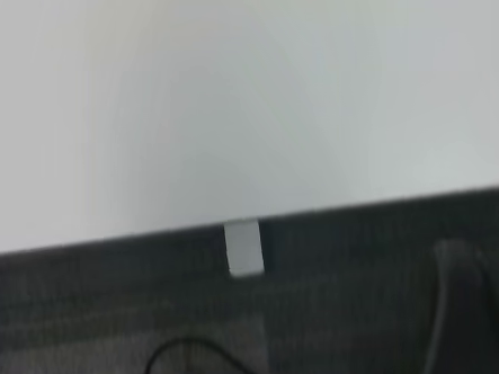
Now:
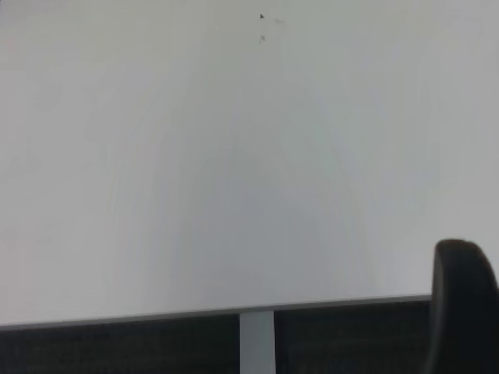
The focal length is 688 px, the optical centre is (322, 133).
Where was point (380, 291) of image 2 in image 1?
[358, 197]
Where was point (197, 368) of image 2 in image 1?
[185, 246]
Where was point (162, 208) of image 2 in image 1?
[125, 127]
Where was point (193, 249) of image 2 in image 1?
[162, 167]
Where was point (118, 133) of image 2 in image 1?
[67, 47]
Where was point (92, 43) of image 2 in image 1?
out of view
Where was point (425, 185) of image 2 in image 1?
[400, 84]
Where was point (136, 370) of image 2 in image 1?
[125, 251]
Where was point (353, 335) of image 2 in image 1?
hidden
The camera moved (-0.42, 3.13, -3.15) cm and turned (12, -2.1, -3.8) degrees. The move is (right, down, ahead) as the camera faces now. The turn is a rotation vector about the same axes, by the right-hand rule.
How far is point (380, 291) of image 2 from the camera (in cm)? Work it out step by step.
Match in image 1: (358, 197)
Lens distortion: small
Without the rotation = (358, 197) rotated by (-12, 2.1, 3.8) degrees = (376, 351)
Parallax in y = 351 - 291 = 60 px
Pixels from centre = 351 - 133 = 218 px
Depth = (focal length * move down - pixels from centre * move ahead) / parallax = (688 * 3.13 - 218 * (-3.15)) / 60 = (2153.44 - (-686.7)) / 60 = 2840.14 / 60 = 47.3 cm
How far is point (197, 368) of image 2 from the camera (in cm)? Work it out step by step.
Match in image 1: (185, 246)
Lens distortion: small
Without the rotation = (185, 246) rotated by (-12, 2.1, 3.8) degrees = (192, 391)
Parallax in y = 391 - 368 = 23 px
Pixels from centre = 391 - 133 = 258 px
Depth = (focal length * move down - pixels from centre * move ahead) / parallax = (688 * 3.13 - 258 * (-3.15)) / 23 = (2153.44 - (-812.7)) / 23 = 2966.14 / 23 = 129.0 cm
